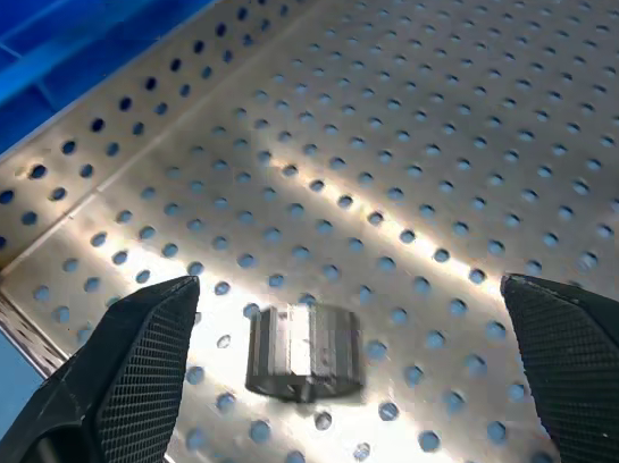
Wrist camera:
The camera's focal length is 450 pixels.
[request] Hey, which is nearer the camera, the point at (488, 173) or the point at (197, 294)? Format: JSON
[reply] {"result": "point at (197, 294)"}
[request] what is distance of the point at (473, 422) to the camera
Report lengths in cm. Round it. Format: JSON
[reply] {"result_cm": 15}
[request] What is the distance between the camera and the point at (557, 216), in cm? Round it. Format: JSON
[reply] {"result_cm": 19}
[request] The point at (114, 417) or the point at (535, 299), which one's closer? Format: JSON
[reply] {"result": "point at (114, 417)"}
